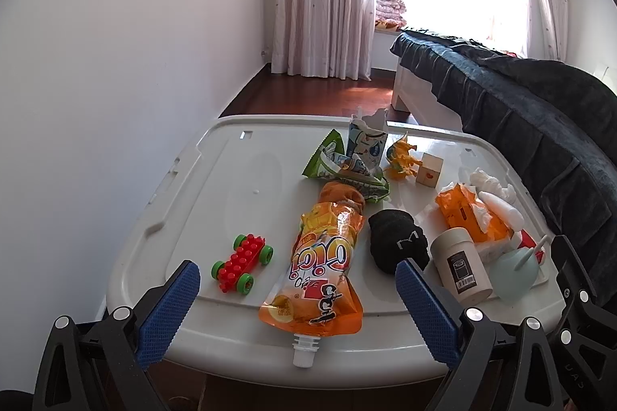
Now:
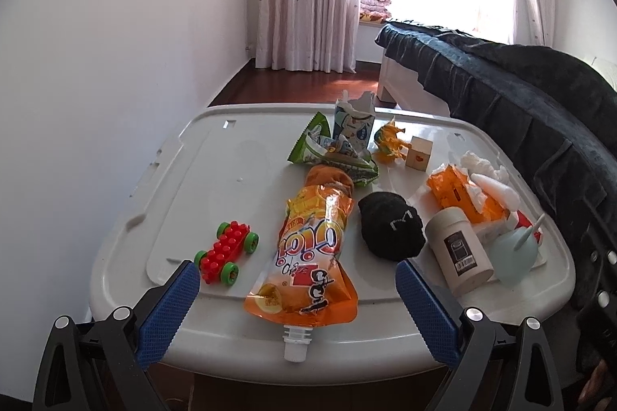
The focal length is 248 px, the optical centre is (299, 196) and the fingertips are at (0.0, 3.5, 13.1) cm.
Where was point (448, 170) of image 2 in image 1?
[456, 189]
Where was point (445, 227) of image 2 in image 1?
[449, 247]
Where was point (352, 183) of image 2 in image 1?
[364, 200]
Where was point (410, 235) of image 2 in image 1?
[415, 253]
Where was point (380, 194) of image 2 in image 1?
[390, 212]
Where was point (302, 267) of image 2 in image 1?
[314, 281]
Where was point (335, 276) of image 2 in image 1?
[343, 291]
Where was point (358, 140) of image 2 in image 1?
[371, 156]
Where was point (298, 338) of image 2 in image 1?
[307, 346]
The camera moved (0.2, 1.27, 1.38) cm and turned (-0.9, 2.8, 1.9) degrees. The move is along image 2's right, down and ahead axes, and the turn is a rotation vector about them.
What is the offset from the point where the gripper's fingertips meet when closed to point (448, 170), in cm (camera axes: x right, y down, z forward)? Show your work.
Match in image 1: (456, 189)
Lens distortion: too large to triangulate
Depth ≈ 27.8 cm
Right of the camera ≈ 19.1 cm
Down from the camera ≈ -3.3 cm
From the fingertips = (right, down, depth) - fingertips = (19.1, -3.3, 27.8) - (0.0, 3.5, 13.1) = (19.1, -6.8, 14.7) cm
Is that point where the fingertips would close? no
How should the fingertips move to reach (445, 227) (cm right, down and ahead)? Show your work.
Match in image 1: (449, 247)
Lens distortion: too large to triangulate
Depth ≈ 20.3 cm
Right of the camera ≈ 13.7 cm
Down from the camera ≈ 3.0 cm
From the fingertips = (right, down, depth) - fingertips = (13.7, 3.0, 20.3) - (0.0, 3.5, 13.1) = (13.7, -0.5, 7.2) cm
Is that point where the fingertips would close? no
